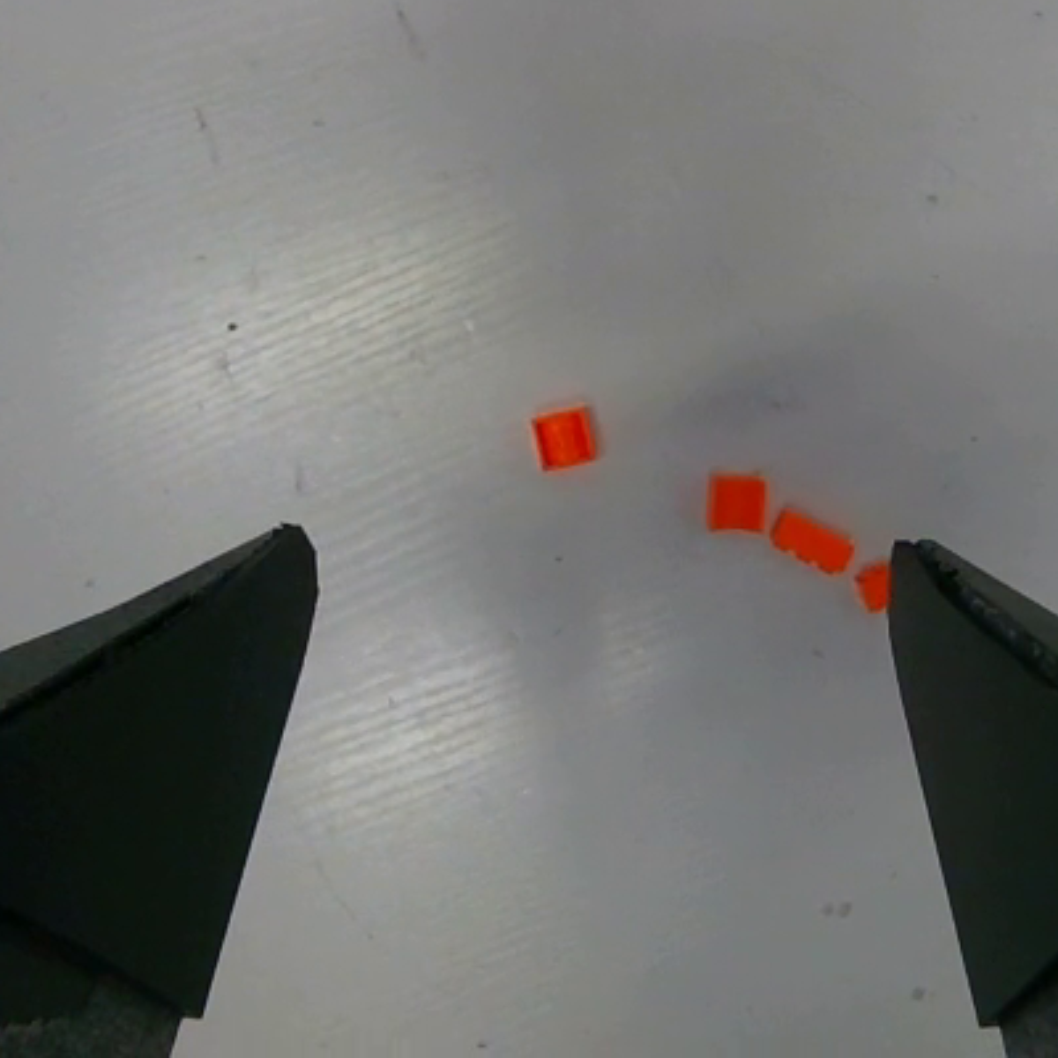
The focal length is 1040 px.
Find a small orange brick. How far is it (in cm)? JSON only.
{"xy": [564, 435], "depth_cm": 30.5}
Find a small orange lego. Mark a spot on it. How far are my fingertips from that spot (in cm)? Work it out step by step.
Where the fingertips would meet: at (597, 553), depth ≈ 14.9 cm
Small orange lego: at (815, 543), depth ≈ 31.2 cm
Forward = object depth - fingertip depth = 31.2 - 14.9 = 16.3 cm
Right of the fingertips ≈ 5.9 cm
Down from the fingertips ≈ 1.7 cm
Distance = sqrt(forward^2 + right^2 + down^2) = sqrt(16.3^2 + 5.9^2 + 1.7^2) = 17.4 cm
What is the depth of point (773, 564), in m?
0.32
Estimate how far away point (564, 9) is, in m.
0.30
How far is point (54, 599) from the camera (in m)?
0.30
